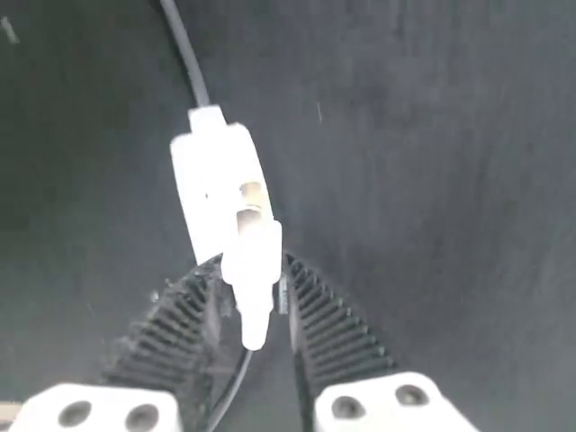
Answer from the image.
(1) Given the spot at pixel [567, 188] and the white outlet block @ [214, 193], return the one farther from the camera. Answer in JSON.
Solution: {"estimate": "spot at pixel [567, 188]"}
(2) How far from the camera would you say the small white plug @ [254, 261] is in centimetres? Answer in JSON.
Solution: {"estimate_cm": 11.7}
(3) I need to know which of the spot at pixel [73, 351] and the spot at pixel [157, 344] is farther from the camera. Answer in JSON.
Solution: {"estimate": "spot at pixel [73, 351]"}
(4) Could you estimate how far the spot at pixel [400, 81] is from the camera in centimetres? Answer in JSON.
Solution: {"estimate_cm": 15.8}
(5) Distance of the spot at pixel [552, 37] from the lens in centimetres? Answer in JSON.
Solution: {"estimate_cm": 16.2}
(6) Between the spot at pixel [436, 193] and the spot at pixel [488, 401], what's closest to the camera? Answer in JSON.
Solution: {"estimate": "spot at pixel [436, 193]"}
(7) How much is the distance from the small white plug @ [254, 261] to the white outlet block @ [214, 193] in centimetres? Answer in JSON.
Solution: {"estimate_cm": 2.3}
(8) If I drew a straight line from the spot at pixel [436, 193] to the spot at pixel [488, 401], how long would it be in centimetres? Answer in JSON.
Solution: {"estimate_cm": 11.9}
